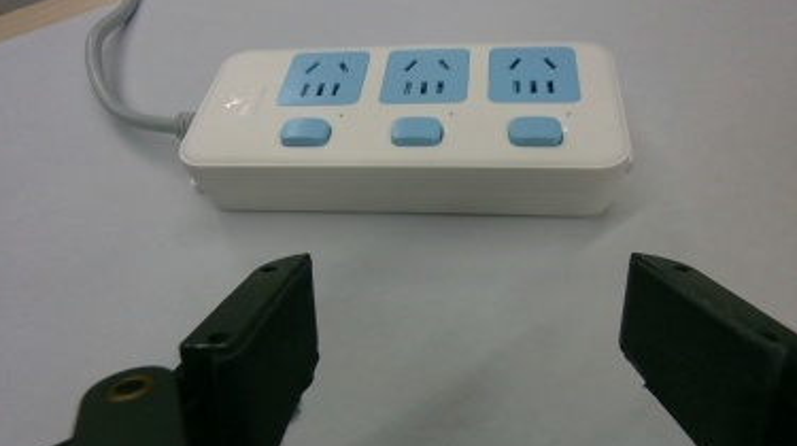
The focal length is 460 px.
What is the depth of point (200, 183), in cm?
18.0
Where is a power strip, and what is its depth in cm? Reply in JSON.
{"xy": [468, 128], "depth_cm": 16.7}
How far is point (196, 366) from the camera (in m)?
0.07
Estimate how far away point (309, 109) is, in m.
0.18
